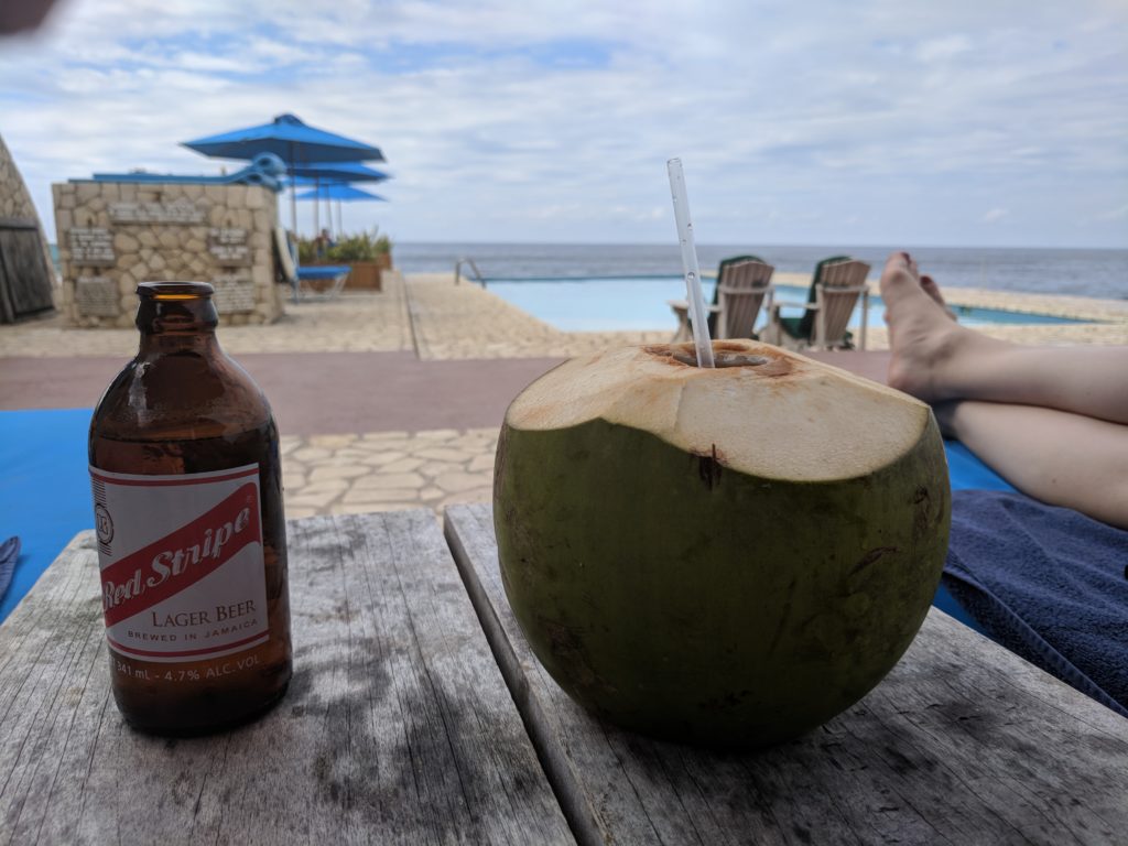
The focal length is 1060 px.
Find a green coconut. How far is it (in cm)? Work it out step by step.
Position in the image: (717, 534)
Edges: (495, 518), (944, 552)
Span in the image = √((944 - 495)² + (552 - 518)²) = 450 px
Real span ≈ 16.9 cm
Depth = focal length · real span / span in the image = 1060 · 16.9 / 450 = 39.8 cm
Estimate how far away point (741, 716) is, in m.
0.406
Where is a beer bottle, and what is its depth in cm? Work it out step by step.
Position in the image: (191, 525)
Edges: (174, 282), (201, 733)
Span in the image = √((201 - 174)² + (733 - 282)²) = 452 px
Real span ≈ 18.2 cm
Depth = focal length · real span / span in the image = 1060 · 18.2 / 452 = 42.7 cm
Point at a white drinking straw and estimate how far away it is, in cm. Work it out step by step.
Position in the image: (691, 263)
Edges: (672, 159), (706, 367)
Span in the image = √((706 - 672)² + (367 - 159)²) = 211 px
Real span ≈ 8.7 cm
Depth = focal length · real span / span in the image = 1060 · 8.7 / 211 = 43.7 cm
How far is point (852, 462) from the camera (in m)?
0.389
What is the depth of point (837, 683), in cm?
40.2
